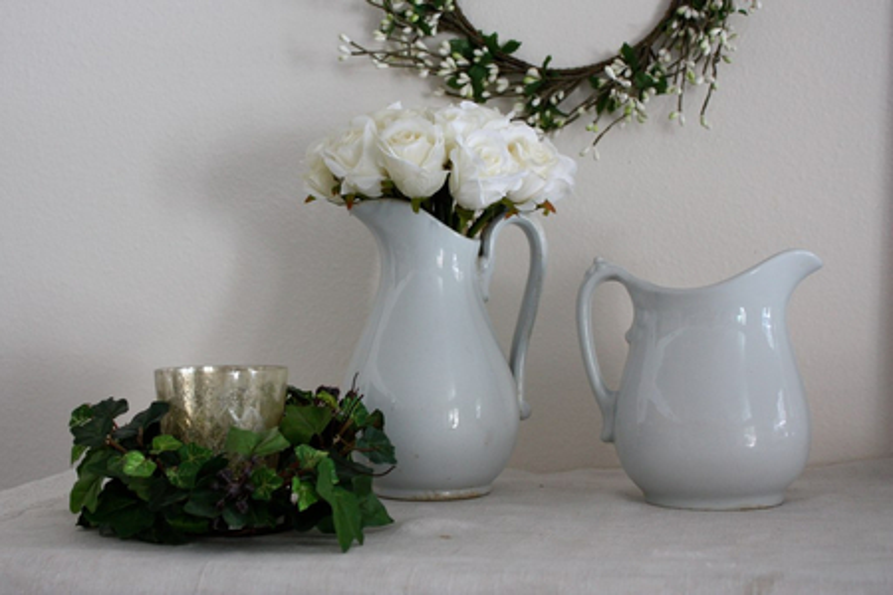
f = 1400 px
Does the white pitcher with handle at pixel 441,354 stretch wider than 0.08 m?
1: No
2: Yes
2: Yes

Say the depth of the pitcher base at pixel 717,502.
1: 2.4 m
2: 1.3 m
2: 1.3 m

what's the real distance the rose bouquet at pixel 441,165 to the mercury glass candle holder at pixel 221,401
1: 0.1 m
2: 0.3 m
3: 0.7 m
2: 0.3 m

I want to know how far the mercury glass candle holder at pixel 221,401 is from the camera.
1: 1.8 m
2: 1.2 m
2: 1.2 m

